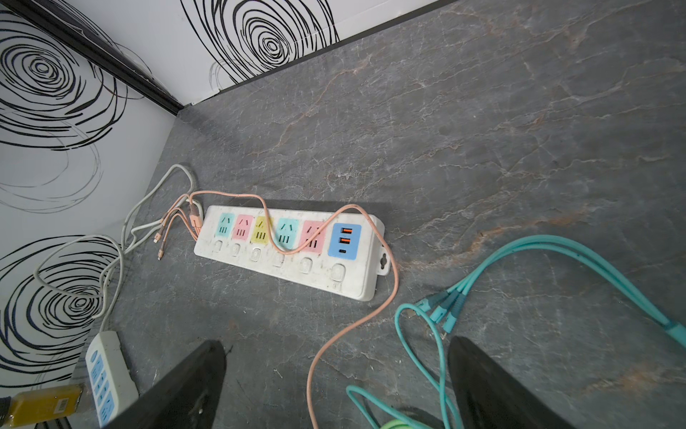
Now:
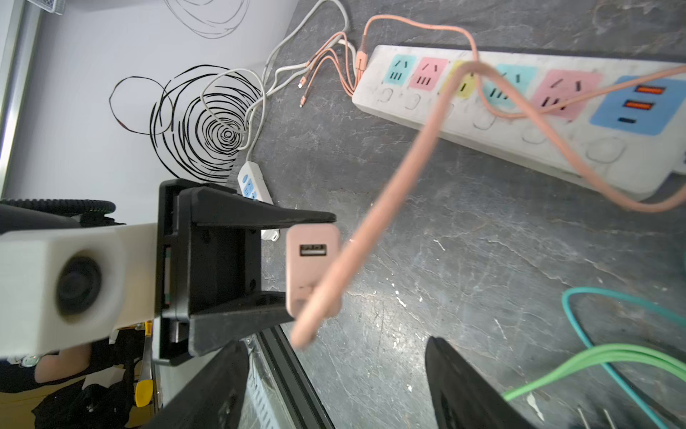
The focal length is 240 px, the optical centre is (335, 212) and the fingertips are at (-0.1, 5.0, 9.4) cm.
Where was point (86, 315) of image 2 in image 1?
out of view
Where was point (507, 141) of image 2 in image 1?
[292, 274]
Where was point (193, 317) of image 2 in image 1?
out of view
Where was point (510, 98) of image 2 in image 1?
[289, 242]
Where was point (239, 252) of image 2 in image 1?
out of view
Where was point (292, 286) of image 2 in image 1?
out of view
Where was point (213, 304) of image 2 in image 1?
out of view
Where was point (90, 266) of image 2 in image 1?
out of view
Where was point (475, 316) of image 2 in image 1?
out of view
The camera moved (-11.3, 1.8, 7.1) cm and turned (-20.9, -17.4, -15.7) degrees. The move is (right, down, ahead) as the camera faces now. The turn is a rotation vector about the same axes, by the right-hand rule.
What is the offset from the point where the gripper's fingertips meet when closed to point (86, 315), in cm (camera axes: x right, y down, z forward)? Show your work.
In image 1: out of view, so can't triangulate
Depth by eye: about 9.0 cm
Right of the camera: about -9.4 cm
Down from the camera: about 3.6 cm
Offset = (right, down, depth) - fingertips = (-9.4, 3.6, 9.0) - (-0.1, 5.0, 9.4) = (-9.3, -1.4, -0.4) cm
Between the fingers? no
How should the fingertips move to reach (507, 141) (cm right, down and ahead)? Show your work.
In image 1: (292, 274)
Lens distortion: small
With the camera's turn undone = (292, 274) rotated by (20.9, 17.4, 15.7) degrees = (363, 182)
Disparity in x = 363 - 507 = -144 px
Pixels from centre = 363 - 335 = 28 px
Depth = (focal length * move right - pixels from centre * move ahead) / disparity = (240 * (-11.3) - 28 * 7.1) / (-144) = (-2712 - 198.8) / (-144) = -2910.8 / (-144) = 20.2 cm
Right of the camera: about 14.5 cm
Down from the camera: about -5.6 cm
Offset = (right, down, depth) - fingertips = (14.5, -5.6, 20.2) - (-0.1, 5.0, 9.4) = (14.6, -10.6, 10.8) cm
Between the fingers? no
